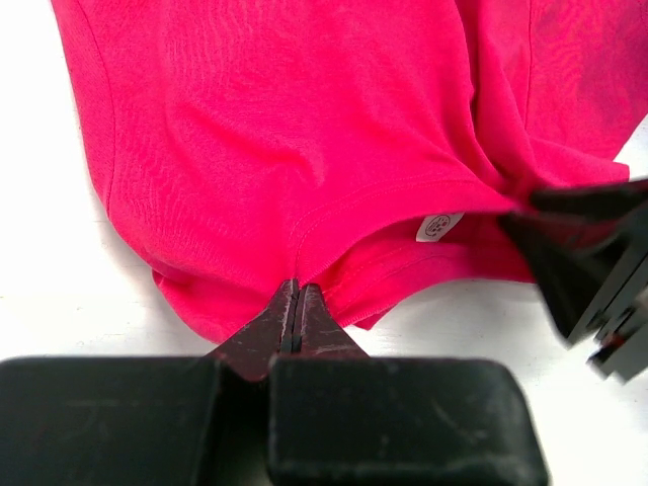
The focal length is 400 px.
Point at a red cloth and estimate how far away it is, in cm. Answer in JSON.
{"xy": [275, 141], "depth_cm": 19.2}
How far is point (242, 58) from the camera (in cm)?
19.9
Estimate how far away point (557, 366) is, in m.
0.274
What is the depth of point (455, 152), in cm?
22.3
